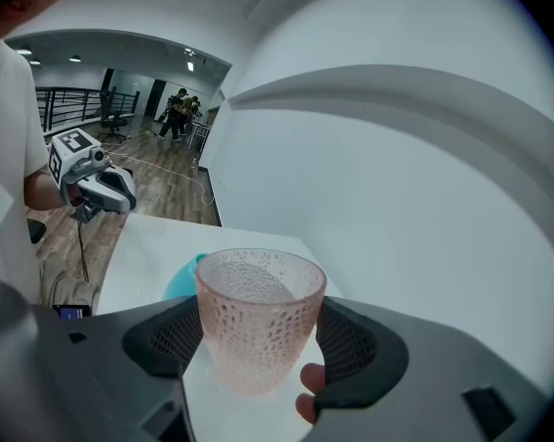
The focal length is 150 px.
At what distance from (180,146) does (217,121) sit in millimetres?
1785

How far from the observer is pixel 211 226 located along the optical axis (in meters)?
0.409

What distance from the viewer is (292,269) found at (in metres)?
0.105

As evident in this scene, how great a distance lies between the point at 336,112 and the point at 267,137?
646 mm

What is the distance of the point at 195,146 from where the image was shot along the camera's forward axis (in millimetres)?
3658

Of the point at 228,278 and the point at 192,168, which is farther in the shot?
the point at 192,168

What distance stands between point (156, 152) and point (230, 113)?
1711 millimetres

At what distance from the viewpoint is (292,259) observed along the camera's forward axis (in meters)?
0.106

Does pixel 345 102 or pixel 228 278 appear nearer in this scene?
pixel 228 278

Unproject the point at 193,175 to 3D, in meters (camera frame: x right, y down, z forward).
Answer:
(-1.466, -0.826, 2.373)

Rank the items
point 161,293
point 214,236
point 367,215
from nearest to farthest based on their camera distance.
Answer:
point 161,293 < point 214,236 < point 367,215

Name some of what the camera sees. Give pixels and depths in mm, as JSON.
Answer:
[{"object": "cup", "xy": [261, 314], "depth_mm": 59}]

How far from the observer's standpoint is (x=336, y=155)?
62.6 centimetres

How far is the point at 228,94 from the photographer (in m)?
2.168

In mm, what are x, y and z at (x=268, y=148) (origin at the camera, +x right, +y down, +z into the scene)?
(-62, -560, 1098)

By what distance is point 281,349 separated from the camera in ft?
0.222

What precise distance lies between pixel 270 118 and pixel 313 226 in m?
1.069

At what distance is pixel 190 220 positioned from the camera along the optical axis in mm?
1465
